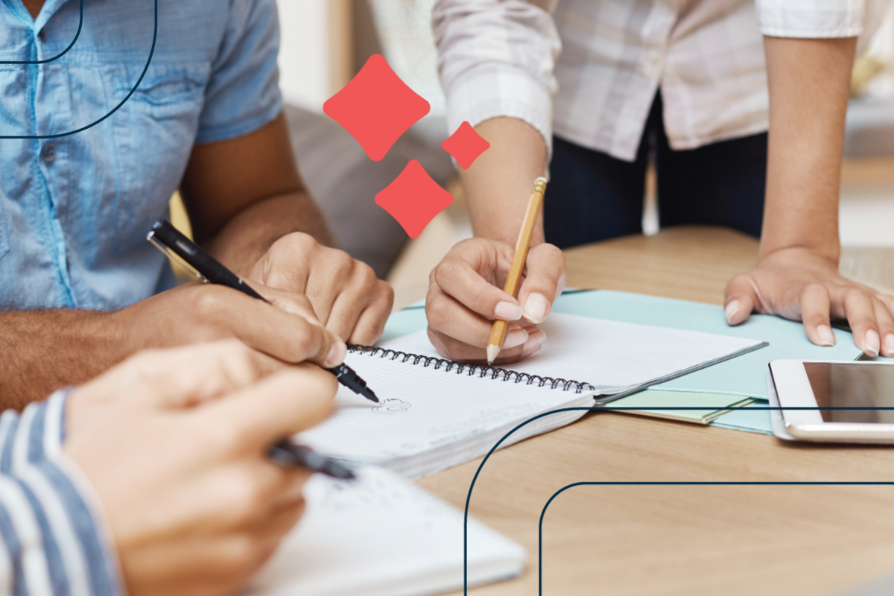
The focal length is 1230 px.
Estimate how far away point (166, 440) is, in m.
0.49
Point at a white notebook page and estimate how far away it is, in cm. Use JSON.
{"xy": [609, 350], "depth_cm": 79.9}
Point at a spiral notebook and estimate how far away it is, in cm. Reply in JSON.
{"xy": [499, 395], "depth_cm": 71.4}
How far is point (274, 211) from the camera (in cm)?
109.2
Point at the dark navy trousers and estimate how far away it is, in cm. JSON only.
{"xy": [681, 186], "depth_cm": 128.1}
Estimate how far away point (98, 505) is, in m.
0.49
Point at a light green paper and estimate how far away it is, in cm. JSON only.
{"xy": [689, 318], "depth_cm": 89.7}
